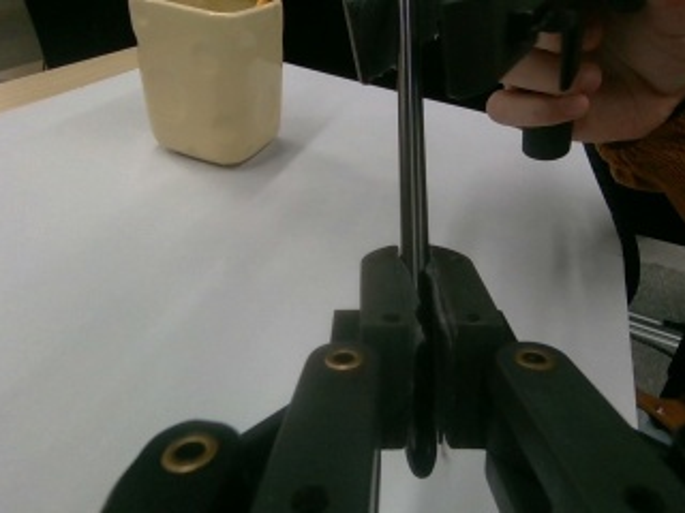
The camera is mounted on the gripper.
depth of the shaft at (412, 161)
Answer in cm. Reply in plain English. About 11.9 centimetres.
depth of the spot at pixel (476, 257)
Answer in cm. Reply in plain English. About 30.7 centimetres.
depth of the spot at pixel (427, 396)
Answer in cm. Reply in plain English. About 8.7 centimetres.
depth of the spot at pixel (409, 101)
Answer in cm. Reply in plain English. About 12.4 centimetres.
